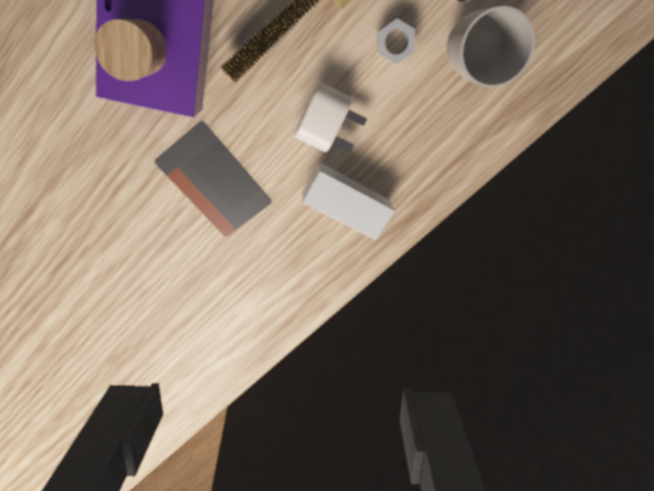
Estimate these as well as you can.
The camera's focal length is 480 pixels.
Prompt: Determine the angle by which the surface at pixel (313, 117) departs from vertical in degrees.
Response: ~89 degrees.

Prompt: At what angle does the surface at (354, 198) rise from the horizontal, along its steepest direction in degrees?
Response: ~0 degrees.

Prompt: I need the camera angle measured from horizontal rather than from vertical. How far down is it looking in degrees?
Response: ~65 degrees.

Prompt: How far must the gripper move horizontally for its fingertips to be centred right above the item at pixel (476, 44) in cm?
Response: ~16.0cm.

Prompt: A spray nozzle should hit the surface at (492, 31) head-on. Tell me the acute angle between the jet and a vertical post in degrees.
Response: ~0 degrees.

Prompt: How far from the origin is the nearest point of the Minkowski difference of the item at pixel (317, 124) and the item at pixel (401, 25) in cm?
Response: ~3.5cm.

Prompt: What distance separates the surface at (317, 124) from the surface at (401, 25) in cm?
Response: ~8.9cm.

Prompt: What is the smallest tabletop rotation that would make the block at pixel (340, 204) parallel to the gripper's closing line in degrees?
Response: ~28 degrees.

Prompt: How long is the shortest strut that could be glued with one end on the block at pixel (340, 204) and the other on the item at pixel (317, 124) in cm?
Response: ~1.3cm.

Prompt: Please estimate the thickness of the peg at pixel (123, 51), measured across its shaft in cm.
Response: ~3.3cm.

